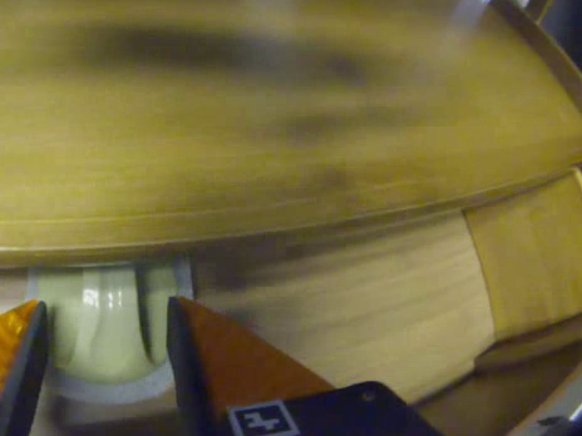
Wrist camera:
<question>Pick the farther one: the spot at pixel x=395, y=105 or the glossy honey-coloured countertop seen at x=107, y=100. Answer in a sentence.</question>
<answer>Looking at the spot at pixel x=395, y=105 and the glossy honey-coloured countertop seen at x=107, y=100, the one further back is the spot at pixel x=395, y=105.</answer>
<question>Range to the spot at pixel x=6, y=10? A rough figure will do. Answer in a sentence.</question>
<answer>As far as I can tell, the spot at pixel x=6, y=10 is 89 millimetres from the camera.</answer>
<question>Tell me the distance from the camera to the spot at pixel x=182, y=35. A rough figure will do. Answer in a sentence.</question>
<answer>Measured from the camera, the spot at pixel x=182, y=35 is 109 millimetres away.</answer>
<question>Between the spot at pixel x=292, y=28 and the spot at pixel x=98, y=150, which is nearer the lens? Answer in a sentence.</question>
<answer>Measured from the camera, the closer of the spot at pixel x=98, y=150 and the spot at pixel x=292, y=28 is the spot at pixel x=98, y=150.</answer>
